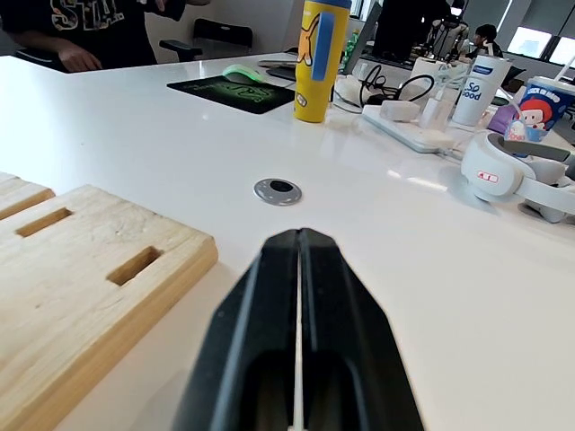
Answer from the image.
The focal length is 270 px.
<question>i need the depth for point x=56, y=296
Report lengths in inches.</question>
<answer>Roughly 6.0 in</answer>
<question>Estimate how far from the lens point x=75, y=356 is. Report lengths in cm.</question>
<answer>Roughly 13.0 cm</answer>
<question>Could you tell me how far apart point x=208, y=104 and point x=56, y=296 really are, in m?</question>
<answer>Roughly 0.503 m</answer>
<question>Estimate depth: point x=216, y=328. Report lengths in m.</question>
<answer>Roughly 0.063 m</answer>
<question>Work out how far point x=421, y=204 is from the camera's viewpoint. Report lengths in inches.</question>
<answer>Roughly 14.4 in</answer>
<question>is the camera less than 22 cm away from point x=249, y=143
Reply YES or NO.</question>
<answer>NO</answer>
